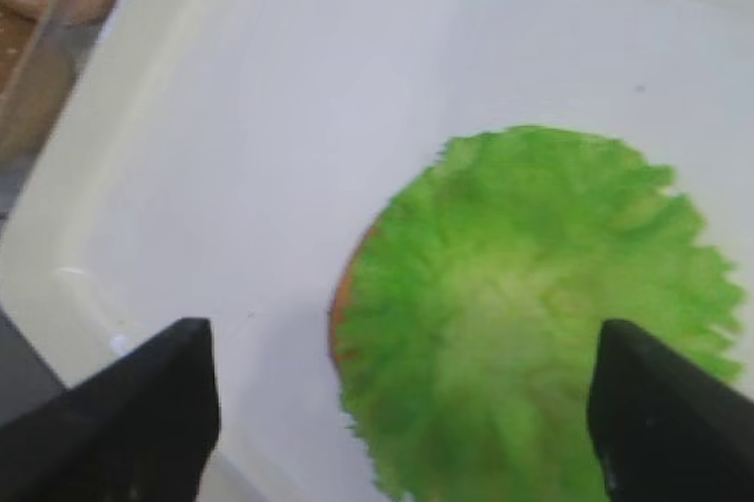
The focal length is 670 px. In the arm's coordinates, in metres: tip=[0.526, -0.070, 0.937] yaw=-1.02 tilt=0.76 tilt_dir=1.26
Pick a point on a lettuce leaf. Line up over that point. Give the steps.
Lettuce leaf: pixel (536, 329)
Where the gripper would land: (546, 363)
Gap right in the image ~ -0.003 m
Gap up in the image ~ 0.009 m
Image right, in the arm's axes = (cos(yaw), sin(yaw)) = (cos(-1.02), sin(-1.02)) = (0.523, -0.852)
Image up, in the arm's axes = (-sin(yaw), cos(yaw)) = (0.852, 0.523)
Move = gap right * image right + gap up * image up = -0.003 * (0.523, -0.852) + 0.009 * (0.852, 0.523) = (0.006, 0.007) m
Target = tip + move = (0.526, -0.070) + (0.006, 0.007) = (0.532, -0.063) m
Distance to move = sqrt(0.006**2 + 0.007**2) = 0.009 m
Lined up to begin with (within 0.02 m)? 0.009 < 0.02, so yes
